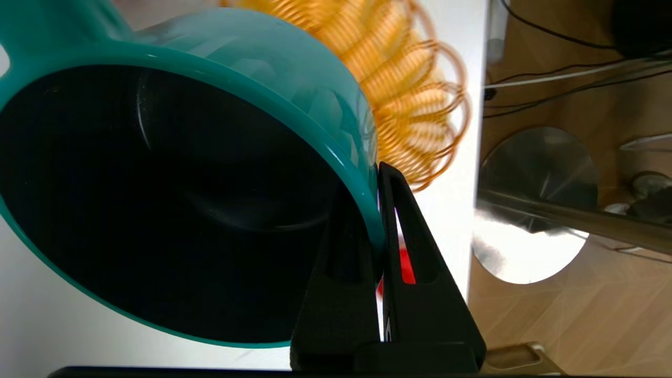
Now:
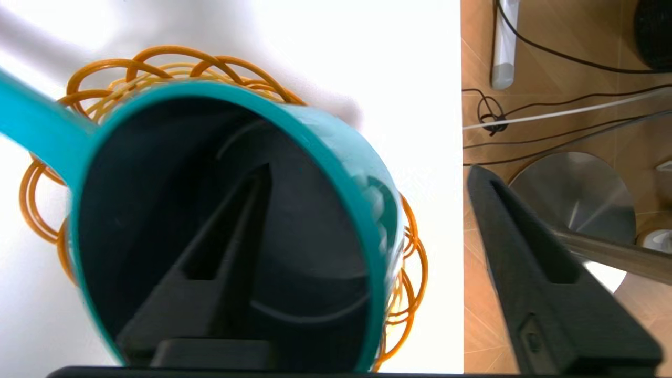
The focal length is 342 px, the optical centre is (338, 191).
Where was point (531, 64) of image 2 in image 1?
[518, 42]
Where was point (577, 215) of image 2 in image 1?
[548, 185]
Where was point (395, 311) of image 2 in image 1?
[424, 177]
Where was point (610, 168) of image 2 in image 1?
[580, 145]
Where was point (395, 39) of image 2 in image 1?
out of view
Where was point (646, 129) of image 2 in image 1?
[613, 111]
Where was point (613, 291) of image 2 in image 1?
[573, 256]
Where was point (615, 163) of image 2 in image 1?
[584, 140]
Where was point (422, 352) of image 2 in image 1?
[441, 213]
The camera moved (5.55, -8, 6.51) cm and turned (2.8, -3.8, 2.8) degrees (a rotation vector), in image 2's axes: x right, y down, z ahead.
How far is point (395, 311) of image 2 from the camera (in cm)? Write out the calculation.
In image 1: (424, 177)
Lens distortion: small
Corrected for the turn = (424, 177) rotated by (-2.8, 3.8, -2.8) degrees = (448, 189)
Parallax in y = 189 - 311 = -122 px
Pixels from centre = 189 - 191 = -2 px
Depth = (focal length × move down - pixels from centre × move ahead) / parallax = (342 × (-8) - (-2) × 6.51) / (-122) = (-2736 - (-13.02)) / (-122) = -2722.98 / (-122) = 22.3 cm
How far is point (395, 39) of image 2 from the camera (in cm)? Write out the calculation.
In image 1: out of view, so can't triangulate
Depth ≈ 19.5 cm
